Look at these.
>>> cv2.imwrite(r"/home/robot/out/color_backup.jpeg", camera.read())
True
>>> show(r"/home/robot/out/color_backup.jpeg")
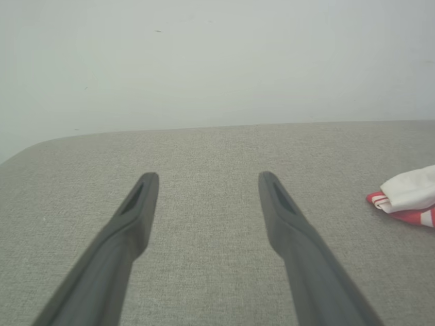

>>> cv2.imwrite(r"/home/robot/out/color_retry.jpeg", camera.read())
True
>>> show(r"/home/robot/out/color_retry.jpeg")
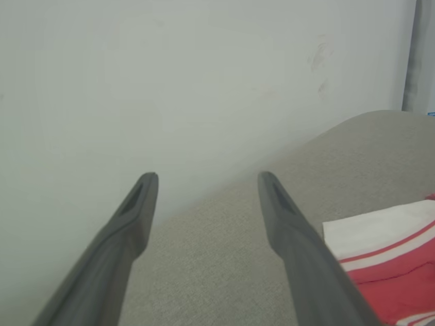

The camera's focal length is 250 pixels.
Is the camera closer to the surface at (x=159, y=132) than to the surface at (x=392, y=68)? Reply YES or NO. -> YES
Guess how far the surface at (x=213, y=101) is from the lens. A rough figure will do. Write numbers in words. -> twenty-three inches
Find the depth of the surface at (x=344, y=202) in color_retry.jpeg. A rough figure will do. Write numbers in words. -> fourteen inches
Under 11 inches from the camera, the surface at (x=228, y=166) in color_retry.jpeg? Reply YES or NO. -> NO
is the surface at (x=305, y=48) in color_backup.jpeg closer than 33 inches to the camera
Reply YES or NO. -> YES
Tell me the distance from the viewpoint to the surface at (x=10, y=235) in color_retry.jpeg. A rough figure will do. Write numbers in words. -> eighteen inches
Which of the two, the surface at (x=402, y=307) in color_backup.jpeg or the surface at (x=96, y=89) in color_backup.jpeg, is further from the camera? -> the surface at (x=96, y=89) in color_backup.jpeg
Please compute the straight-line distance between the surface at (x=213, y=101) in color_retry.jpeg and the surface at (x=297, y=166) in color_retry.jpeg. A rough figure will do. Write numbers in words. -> ten inches
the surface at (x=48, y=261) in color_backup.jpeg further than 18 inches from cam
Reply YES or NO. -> NO
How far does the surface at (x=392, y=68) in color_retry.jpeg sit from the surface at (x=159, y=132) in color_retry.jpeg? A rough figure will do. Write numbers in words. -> thirty-seven inches
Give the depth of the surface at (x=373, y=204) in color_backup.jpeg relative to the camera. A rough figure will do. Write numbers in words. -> ten inches
